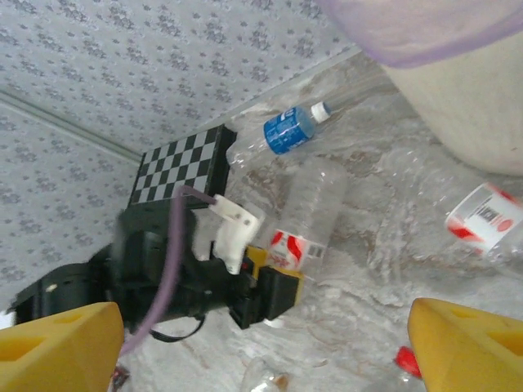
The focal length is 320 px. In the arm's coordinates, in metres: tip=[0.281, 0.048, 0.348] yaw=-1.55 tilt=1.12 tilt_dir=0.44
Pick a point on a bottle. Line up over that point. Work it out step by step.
Bottle: at (484, 216)
Going straight down, the gripper lands at: (480, 356)
Offset right in the image ~ 0.050 m
Offset up in the image ~ 0.114 m
Image right, in the arm's axes = (cos(yaw), sin(yaw)) = (cos(-1.55), sin(-1.55)) = (0.021, -1.000)
Image up, in the arm's axes = (-sin(yaw), cos(yaw)) = (1.000, 0.021)
Move = offset right * image right + offset up * image up = 0.050 * (0.021, -1.000) + 0.114 * (1.000, 0.021) = (0.115, -0.048) m
New position = tip + move = (0.281, 0.048) + (0.115, -0.048) = (0.396, 0.000) m
Distance to move = sqrt(0.115**2 + (-0.048)**2) = 0.125 m
Already lined up (within 0.02 m)? 0.125 >= 0.02, so no
